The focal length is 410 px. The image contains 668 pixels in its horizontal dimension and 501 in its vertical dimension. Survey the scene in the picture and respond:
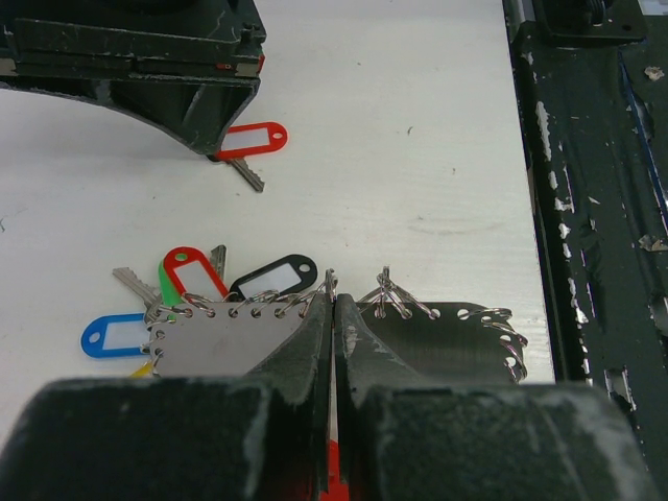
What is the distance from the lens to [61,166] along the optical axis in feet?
0.821

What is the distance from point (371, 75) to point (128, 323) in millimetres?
216

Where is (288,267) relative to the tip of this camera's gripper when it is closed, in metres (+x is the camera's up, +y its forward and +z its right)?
(0.010, 0.068, -0.025)

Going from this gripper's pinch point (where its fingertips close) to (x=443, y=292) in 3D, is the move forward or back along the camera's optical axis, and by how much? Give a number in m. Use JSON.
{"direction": "forward", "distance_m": 0.065}

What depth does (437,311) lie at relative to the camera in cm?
14.5

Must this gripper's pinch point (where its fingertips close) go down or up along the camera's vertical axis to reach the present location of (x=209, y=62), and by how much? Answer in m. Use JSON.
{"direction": "up", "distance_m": 0.090}

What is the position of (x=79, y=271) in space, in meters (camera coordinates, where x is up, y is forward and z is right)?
(-0.012, 0.222, -0.143)

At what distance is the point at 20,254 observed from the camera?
22.7 centimetres

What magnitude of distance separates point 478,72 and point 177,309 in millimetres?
246

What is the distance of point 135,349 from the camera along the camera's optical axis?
203mm

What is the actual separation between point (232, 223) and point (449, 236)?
123 millimetres

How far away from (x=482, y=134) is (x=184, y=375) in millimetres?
219

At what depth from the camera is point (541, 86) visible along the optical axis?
0.889ft

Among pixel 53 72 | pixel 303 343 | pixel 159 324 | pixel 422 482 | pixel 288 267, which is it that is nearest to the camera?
pixel 422 482

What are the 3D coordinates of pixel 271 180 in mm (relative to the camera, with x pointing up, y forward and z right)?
(42, 244, -41)

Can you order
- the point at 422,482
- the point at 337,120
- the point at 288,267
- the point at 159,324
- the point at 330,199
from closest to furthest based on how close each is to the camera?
the point at 422,482 → the point at 159,324 → the point at 288,267 → the point at 330,199 → the point at 337,120

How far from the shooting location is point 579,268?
0.217 metres

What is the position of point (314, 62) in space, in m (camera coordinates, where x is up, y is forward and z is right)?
(0.131, 0.284, -0.018)

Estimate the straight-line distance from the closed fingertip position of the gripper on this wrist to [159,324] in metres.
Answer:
0.079

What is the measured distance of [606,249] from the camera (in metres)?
0.221

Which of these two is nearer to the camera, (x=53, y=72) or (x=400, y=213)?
(x=53, y=72)

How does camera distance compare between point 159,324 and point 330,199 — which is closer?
point 159,324

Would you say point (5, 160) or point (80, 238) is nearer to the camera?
point (80, 238)

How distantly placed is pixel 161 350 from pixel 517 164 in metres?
0.221

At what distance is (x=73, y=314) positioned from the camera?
0.212m

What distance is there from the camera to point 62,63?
0.135 m

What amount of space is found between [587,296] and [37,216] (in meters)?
0.311
